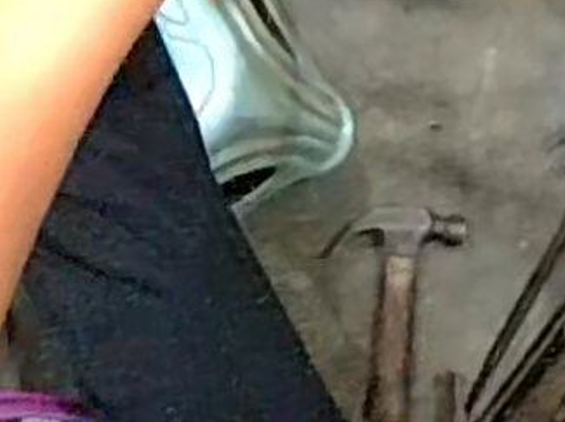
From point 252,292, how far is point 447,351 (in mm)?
259

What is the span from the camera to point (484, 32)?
90.8cm

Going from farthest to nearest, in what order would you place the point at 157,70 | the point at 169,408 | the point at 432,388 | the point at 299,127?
the point at 432,388, the point at 299,127, the point at 157,70, the point at 169,408

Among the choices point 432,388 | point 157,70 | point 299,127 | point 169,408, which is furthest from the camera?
point 432,388

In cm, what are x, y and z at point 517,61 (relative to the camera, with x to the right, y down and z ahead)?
(18.8, -12.0, 90.4)

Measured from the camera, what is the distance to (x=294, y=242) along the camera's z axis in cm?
92.5

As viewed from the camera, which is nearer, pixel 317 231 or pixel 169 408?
pixel 169 408

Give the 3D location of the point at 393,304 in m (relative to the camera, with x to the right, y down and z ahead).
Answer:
(0.090, 0.076, 0.904)

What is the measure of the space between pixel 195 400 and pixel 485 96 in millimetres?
386

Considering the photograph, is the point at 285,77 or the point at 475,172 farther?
the point at 475,172

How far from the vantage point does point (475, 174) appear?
905 mm

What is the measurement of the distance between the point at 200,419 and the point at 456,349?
0.302 metres

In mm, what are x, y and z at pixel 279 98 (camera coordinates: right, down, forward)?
(-3, -78, 778)

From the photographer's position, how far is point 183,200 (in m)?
0.713

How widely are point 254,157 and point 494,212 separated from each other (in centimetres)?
22.8

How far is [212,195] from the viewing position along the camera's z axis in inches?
28.22

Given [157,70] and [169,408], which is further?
[157,70]

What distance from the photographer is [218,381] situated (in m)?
0.672

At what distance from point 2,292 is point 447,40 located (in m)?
0.625

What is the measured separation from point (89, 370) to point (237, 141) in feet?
0.615

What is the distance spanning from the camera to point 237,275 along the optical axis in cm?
70.1

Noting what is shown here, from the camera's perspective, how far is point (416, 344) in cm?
90.5

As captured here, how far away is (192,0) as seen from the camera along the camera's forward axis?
735 mm
